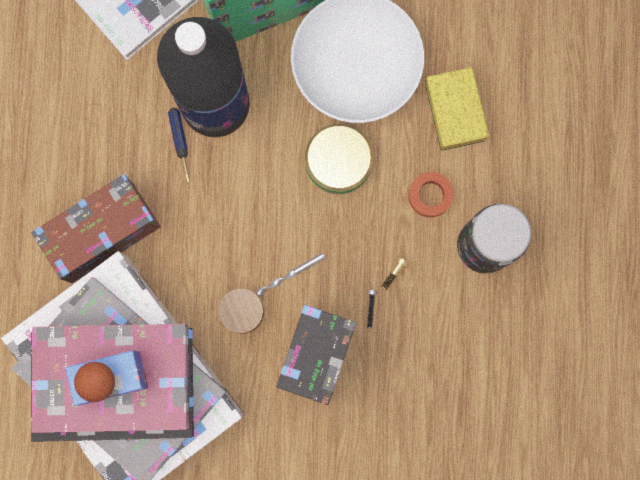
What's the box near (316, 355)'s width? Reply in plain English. Around 6cm, I'd say.
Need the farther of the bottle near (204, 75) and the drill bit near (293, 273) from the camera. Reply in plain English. The drill bit is the farther one.
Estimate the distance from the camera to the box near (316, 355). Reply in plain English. Estimated at 135cm.
